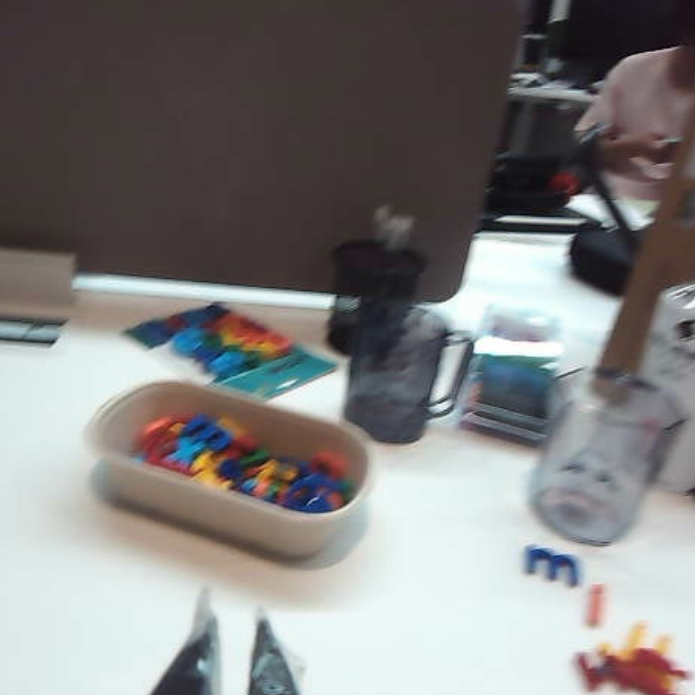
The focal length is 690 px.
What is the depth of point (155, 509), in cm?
44.7
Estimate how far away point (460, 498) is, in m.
0.509
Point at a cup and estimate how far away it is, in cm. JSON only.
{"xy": [613, 428], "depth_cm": 43.4}
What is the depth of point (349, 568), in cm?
43.1
